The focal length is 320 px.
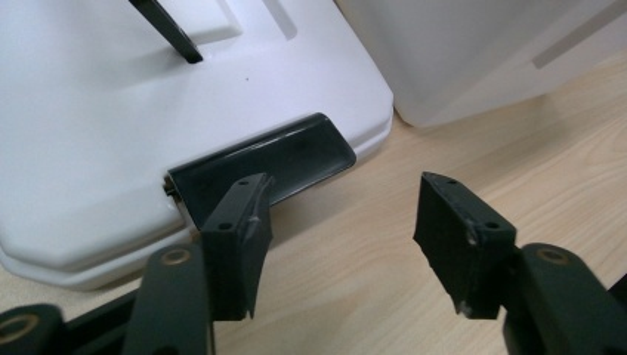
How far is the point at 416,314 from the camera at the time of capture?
159 mm

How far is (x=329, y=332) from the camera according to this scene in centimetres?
14.5

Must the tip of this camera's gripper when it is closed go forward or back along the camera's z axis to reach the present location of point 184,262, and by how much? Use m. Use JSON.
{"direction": "back", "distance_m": 0.045}

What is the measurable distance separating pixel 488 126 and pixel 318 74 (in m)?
0.13

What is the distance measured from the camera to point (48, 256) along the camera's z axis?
0.372 feet

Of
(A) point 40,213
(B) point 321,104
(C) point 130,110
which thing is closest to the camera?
(A) point 40,213

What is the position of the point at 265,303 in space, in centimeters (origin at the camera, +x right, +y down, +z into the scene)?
(-2.2, 5.6, 14.3)

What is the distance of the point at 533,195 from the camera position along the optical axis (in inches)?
8.26

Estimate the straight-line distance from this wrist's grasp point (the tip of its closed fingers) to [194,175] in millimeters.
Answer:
56

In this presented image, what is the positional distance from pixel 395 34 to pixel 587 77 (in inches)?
8.26

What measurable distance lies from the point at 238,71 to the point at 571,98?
10.47 inches

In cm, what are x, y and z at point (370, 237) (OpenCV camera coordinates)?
(3.0, 3.1, 16.8)

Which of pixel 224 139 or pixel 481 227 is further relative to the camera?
pixel 224 139

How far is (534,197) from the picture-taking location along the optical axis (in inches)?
8.25

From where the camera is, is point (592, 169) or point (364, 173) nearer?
point (364, 173)

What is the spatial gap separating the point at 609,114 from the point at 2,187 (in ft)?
1.29

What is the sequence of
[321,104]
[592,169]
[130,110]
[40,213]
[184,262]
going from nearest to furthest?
[184,262], [40,213], [130,110], [321,104], [592,169]

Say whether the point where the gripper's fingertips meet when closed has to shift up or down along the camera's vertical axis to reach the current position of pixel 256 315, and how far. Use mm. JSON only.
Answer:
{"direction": "down", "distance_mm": 53}

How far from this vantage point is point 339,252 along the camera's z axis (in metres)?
0.16

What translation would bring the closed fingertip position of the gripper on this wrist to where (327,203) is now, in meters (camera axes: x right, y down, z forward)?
(-0.002, 0.006, 0.055)

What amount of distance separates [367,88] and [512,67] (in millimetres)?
71

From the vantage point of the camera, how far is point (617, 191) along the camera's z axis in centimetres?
23.4

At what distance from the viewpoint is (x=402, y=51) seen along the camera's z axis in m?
0.18

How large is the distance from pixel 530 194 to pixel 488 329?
0.10m

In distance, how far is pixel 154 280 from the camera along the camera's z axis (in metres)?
0.06

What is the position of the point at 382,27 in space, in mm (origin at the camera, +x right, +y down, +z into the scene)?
(41, -90, 190)

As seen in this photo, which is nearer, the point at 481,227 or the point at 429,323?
the point at 481,227
